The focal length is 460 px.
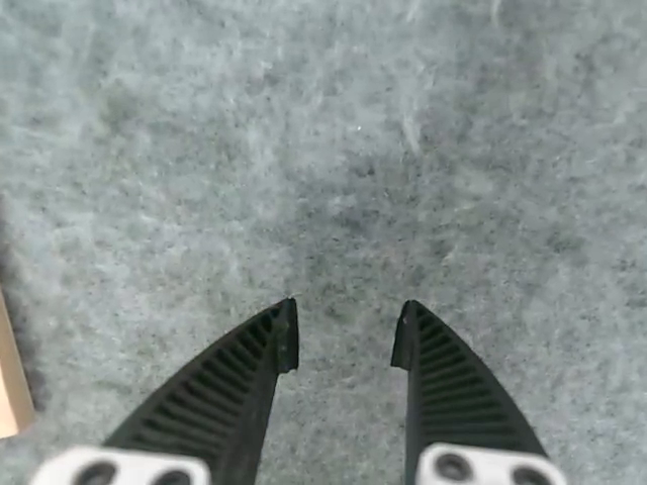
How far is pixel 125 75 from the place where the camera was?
13.0cm

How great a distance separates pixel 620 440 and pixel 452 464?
0.121 m

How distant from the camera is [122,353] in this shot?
0.140m

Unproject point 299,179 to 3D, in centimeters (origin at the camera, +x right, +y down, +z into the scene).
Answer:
(-0.6, -1.7, 13.7)

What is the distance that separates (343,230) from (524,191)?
0.189ft

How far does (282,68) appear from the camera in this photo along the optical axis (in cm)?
13.2

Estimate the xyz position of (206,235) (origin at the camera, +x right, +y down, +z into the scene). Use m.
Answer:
(-0.034, 0.000, 0.137)

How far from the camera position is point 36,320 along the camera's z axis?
0.137 metres

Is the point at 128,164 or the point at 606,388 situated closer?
the point at 128,164

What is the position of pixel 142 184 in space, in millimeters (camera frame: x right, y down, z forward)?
(-52, -15, 134)

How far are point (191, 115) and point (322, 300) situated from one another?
0.067 metres

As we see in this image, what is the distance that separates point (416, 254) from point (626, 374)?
85 millimetres

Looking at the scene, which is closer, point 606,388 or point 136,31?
point 136,31

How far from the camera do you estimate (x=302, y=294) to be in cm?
14.2

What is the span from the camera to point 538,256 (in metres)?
0.146

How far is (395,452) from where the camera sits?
0.151m

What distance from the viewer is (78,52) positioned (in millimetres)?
128

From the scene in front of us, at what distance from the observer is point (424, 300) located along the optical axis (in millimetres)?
145

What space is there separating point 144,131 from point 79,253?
0.133ft

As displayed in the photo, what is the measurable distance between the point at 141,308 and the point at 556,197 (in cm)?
13.2
